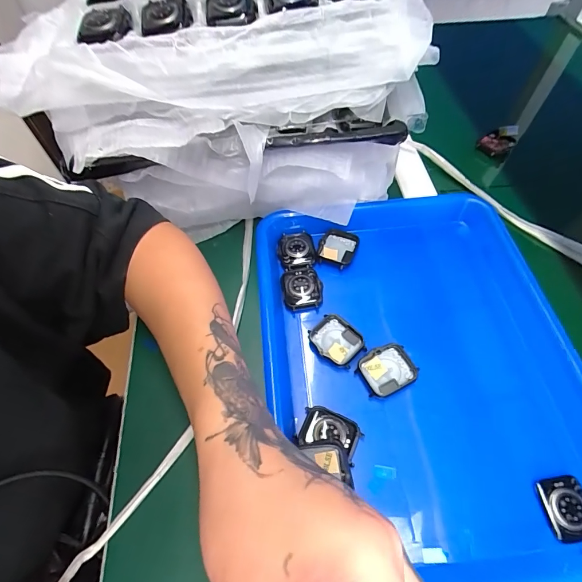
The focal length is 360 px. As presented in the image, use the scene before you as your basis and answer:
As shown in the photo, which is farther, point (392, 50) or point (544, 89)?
point (544, 89)

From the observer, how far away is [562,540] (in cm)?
24.2

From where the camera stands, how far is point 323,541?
0.130 meters

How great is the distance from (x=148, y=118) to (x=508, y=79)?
85.0cm

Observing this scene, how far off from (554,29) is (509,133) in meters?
0.425

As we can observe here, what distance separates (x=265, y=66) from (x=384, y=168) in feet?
0.530

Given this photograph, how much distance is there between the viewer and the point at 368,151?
346 millimetres

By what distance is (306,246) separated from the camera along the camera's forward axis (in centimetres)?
37.6

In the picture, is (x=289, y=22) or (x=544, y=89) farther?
(x=544, y=89)

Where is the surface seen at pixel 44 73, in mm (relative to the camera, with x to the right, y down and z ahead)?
(-180, -159, 261)

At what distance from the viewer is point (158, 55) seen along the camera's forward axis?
0.871 ft

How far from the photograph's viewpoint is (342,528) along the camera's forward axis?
0.131 m

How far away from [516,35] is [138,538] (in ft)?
3.433

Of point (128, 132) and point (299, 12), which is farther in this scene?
point (128, 132)

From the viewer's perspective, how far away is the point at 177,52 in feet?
0.869

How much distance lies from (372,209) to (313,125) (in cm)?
11.6

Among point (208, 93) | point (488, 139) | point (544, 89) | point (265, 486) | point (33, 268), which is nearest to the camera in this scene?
point (265, 486)

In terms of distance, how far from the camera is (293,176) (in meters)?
0.357

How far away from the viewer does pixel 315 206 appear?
381 millimetres

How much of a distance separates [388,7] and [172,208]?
9.87 inches

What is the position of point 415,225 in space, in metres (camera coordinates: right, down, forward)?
(0.135, -0.071, 0.389)

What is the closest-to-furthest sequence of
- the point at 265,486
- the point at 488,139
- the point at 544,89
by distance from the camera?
1. the point at 265,486
2. the point at 488,139
3. the point at 544,89

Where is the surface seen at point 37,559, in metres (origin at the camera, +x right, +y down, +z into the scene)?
(-0.199, 0.211, 0.280)
